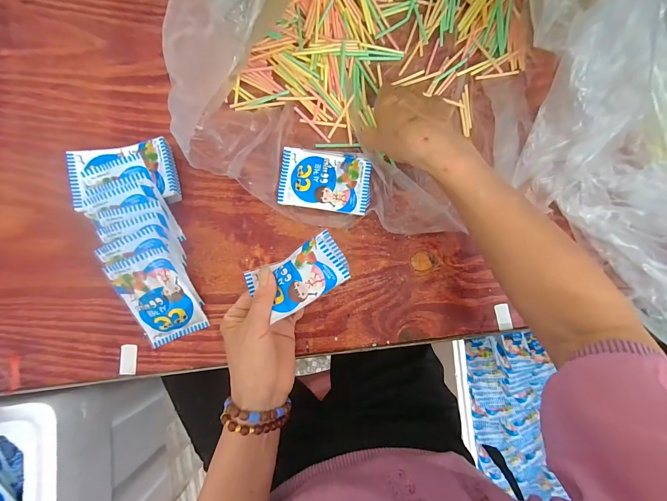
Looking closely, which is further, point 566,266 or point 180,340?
point 180,340

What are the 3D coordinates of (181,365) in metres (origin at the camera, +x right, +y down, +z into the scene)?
(-0.171, 0.130, 0.344)

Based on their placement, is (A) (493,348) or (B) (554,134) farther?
(A) (493,348)

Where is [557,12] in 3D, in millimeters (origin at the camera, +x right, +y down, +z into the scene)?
(227, -241, 308)

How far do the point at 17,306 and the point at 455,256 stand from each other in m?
0.514

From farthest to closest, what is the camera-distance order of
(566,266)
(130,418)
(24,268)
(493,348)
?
(493,348)
(130,418)
(24,268)
(566,266)

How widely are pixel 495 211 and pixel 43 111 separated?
0.524 metres

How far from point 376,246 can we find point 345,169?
0.328 ft

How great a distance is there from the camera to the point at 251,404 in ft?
0.863

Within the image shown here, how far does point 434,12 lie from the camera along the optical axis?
16.55 inches

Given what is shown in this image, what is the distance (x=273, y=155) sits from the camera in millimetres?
367

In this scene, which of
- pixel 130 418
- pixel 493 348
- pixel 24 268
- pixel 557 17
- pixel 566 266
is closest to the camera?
pixel 566 266

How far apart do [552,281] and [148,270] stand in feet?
1.256

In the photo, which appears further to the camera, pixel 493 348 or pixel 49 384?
pixel 493 348

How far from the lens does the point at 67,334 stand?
0.344m

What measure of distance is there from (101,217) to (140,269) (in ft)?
0.230

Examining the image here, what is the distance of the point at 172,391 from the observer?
497mm

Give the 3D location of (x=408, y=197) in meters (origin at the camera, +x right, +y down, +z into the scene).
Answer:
(0.090, -0.063, 0.364)

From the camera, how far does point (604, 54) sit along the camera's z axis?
0.300 meters

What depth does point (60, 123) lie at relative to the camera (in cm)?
36.9

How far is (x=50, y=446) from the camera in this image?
1.035 ft

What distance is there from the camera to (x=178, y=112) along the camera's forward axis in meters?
0.240

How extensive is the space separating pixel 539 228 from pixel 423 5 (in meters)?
0.364
